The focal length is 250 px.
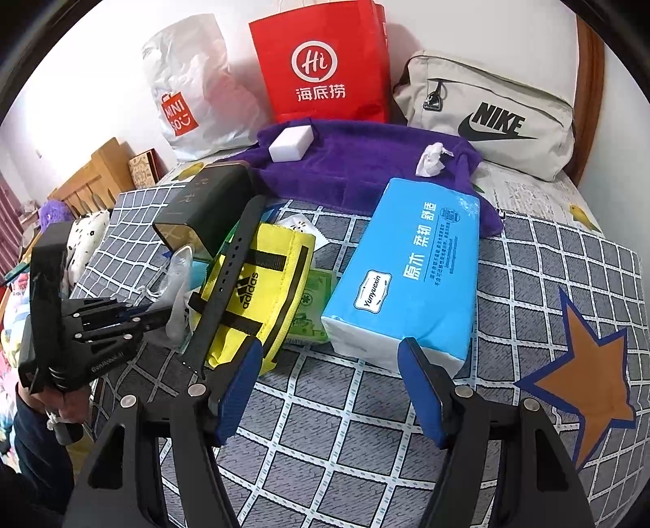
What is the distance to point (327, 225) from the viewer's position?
0.880 ft

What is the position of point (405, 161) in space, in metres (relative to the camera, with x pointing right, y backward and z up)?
(0.111, -0.330, 0.170)

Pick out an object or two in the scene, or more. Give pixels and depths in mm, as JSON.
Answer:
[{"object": "white Miniso bag", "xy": [191, 94], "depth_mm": 316}, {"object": "blue tissue pack", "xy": [410, 268], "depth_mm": 148}, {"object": "red bag", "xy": [325, 61], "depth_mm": 311}, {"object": "Nike pouch", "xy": [488, 118], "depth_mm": 278}, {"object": "crumpled tissue", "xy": [433, 161], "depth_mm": 300}, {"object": "white sponge", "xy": [291, 142], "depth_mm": 345}]

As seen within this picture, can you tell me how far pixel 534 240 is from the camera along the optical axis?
21.0 centimetres

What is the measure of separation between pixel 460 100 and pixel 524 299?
32.3 centimetres

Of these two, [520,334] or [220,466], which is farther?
[520,334]

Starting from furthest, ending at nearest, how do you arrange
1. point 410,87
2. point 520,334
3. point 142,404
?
point 410,87
point 520,334
point 142,404

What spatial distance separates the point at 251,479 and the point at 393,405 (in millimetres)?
116

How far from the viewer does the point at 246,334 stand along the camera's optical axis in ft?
0.491

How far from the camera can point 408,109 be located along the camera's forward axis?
366mm

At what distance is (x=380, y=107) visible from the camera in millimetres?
365

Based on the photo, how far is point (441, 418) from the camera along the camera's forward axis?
0.065m

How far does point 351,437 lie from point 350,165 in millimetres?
332

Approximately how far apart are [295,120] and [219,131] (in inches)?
6.13

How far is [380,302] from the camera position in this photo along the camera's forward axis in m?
0.139

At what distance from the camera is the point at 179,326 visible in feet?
0.643

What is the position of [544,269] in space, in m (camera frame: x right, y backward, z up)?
(0.225, -0.191, 0.007)

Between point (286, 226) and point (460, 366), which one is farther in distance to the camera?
point (286, 226)
